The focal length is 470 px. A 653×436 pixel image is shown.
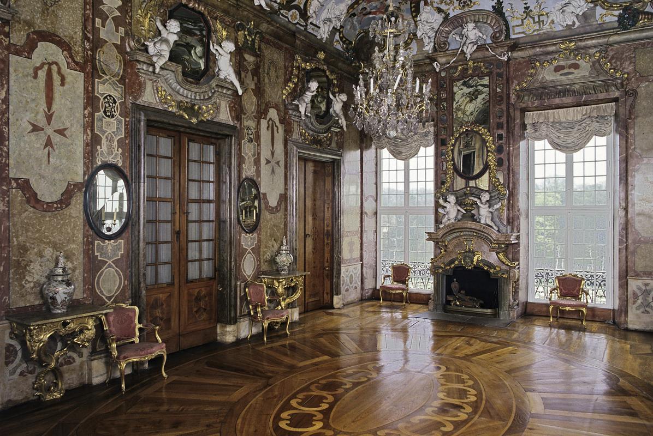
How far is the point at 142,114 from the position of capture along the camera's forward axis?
5656 mm

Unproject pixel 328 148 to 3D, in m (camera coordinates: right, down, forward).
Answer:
(0.04, -1.34, 9.11)

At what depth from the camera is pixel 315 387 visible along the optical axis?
16.4 ft

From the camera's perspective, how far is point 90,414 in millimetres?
4316

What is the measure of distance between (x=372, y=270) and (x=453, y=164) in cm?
291

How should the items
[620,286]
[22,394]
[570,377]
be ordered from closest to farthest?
[22,394]
[570,377]
[620,286]

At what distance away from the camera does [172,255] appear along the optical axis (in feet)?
20.7

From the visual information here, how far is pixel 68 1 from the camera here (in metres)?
4.92

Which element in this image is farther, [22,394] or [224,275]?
[224,275]

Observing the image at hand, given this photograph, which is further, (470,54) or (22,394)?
(470,54)

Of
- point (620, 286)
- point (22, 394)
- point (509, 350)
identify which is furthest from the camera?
point (620, 286)

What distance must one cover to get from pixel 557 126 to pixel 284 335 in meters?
6.04

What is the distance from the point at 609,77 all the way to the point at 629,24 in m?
0.85

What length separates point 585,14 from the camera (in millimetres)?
8055

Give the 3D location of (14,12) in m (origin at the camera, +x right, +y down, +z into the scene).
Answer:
(-2.93, -1.93, 4.43)

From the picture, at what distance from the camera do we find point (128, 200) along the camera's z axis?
18.1 ft

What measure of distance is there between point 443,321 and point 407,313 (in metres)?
0.86

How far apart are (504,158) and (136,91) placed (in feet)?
20.9

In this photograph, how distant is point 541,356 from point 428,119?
5.17 m

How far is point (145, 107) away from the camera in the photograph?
5.69 m

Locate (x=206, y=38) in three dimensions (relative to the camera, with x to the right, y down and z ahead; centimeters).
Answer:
(-165, -248, 650)

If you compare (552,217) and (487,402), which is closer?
(487,402)

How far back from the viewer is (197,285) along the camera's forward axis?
21.9 ft
